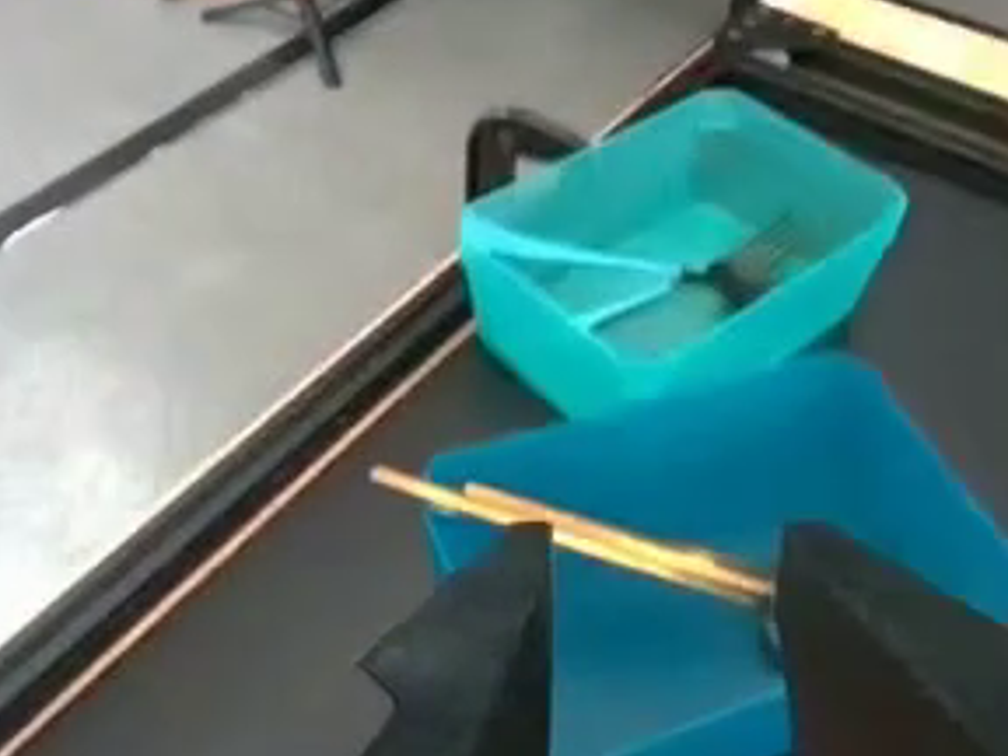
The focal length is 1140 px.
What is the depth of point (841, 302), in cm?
54.0
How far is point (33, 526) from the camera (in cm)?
143.9
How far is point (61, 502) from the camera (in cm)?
146.6
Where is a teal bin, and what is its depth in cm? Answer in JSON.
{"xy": [712, 194], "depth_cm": 60.6}
